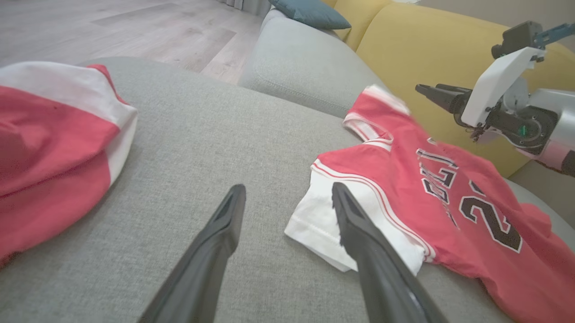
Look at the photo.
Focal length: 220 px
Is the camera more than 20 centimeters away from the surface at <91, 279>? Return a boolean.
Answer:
False
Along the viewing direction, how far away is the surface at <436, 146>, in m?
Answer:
About 0.338 meters.
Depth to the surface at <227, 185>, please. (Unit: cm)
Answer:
Close to 20.2 centimeters.
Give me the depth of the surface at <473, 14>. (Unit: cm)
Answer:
I'd say 101.5 centimeters.
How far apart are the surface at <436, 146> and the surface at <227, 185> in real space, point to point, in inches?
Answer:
My estimate is 12.7 inches.
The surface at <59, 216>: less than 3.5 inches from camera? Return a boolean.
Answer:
False
